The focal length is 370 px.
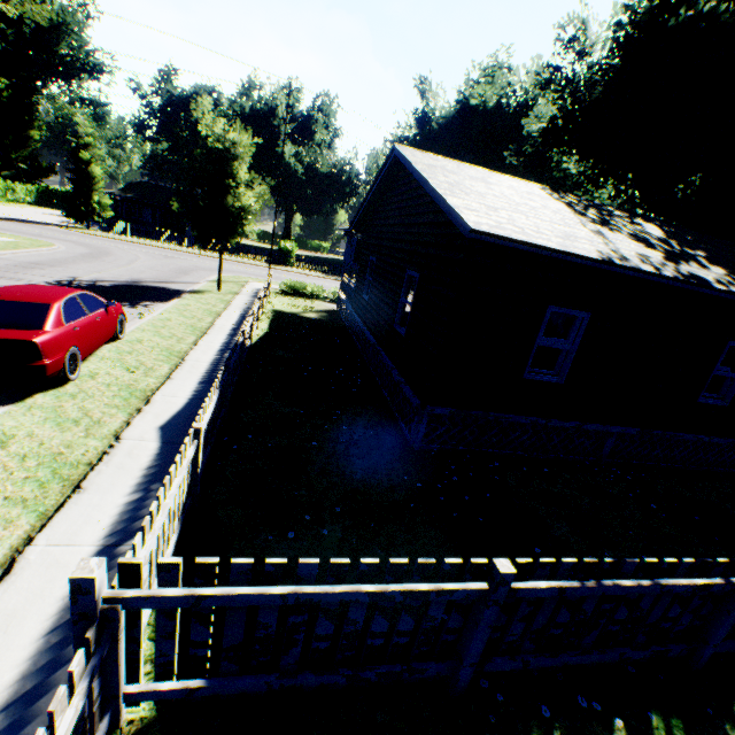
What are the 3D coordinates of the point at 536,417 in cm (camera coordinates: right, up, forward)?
(385, -113, 834)

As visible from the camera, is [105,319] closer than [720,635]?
No

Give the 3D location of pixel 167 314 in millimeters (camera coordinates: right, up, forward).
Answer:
(-7366, 1963, 13508)

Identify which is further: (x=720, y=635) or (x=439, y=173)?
(x=439, y=173)

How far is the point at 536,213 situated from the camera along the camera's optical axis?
7.61 metres

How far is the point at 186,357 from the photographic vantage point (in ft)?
32.9

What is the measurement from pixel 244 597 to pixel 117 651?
0.94m

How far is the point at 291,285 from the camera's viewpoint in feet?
75.5

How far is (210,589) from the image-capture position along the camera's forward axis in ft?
8.83

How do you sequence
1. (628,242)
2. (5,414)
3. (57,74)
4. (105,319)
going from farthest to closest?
1. (57,74)
2. (105,319)
3. (628,242)
4. (5,414)

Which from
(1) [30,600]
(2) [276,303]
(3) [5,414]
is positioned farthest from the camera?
(2) [276,303]

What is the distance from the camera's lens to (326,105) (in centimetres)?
5512

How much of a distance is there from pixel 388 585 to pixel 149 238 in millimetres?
44763

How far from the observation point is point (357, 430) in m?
8.34

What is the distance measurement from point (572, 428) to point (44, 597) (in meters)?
9.62

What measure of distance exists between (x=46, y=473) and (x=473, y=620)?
18.9ft

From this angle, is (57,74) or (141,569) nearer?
(141,569)

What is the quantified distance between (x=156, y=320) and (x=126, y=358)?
149 inches

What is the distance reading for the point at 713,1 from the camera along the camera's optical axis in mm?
18188

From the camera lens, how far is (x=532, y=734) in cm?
345

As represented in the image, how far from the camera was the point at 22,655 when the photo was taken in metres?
3.15

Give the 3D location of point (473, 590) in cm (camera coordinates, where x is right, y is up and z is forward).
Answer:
(92, -194, 320)

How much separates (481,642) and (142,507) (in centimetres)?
438
